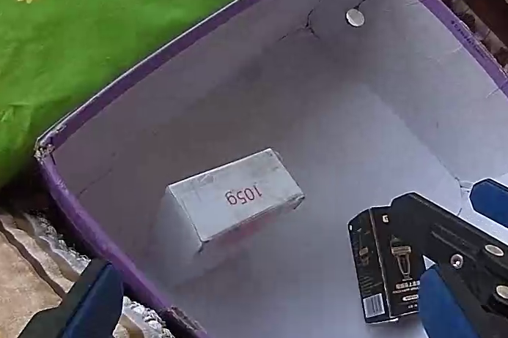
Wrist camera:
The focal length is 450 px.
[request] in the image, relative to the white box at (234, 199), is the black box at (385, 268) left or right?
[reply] right
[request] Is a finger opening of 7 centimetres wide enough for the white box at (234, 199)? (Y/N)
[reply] Y
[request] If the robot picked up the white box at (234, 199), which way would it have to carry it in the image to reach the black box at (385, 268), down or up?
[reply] down
